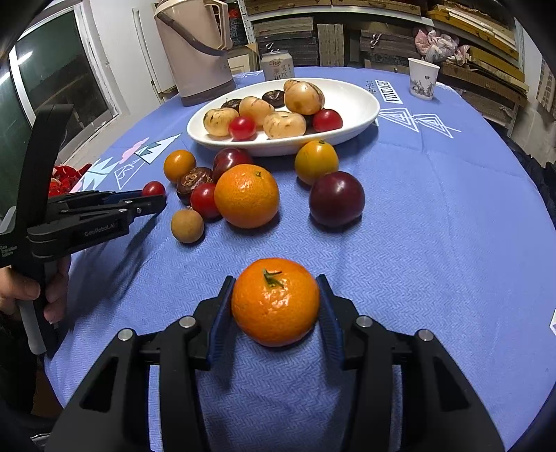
From where this photo was taken, how far away is the drink can seen at x=277, y=65? Reply in plain English. -> 13.1in from the camera.
What's the minimum gripper opening that fits around the orange seen at x=275, y=295? Reply in plain English. -> 1.6in
The orange seen at x=275, y=295 or the white plate seen at x=358, y=107, farther from camera? Reply in plain English. -> Looks like the white plate.
